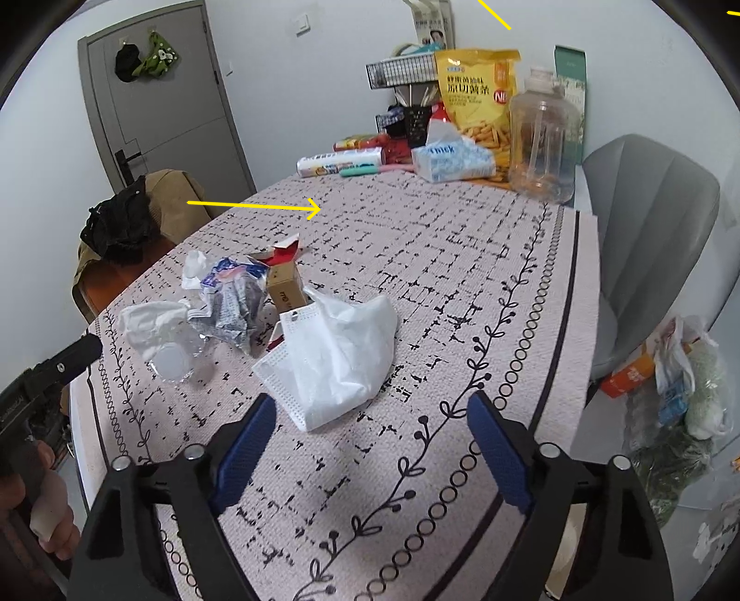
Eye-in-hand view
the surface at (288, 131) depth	121.5 centimetres
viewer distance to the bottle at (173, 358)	19.2 centimetres
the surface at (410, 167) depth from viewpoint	50.9 centimetres
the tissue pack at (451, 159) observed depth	42.1 centimetres
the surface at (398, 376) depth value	20.1 centimetres
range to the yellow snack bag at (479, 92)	44.0 centimetres
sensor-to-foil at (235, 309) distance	21.2 centimetres
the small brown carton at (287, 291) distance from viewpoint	23.6 centimetres
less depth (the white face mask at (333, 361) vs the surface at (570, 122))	the white face mask at (333, 361)
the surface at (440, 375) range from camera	19.6 centimetres
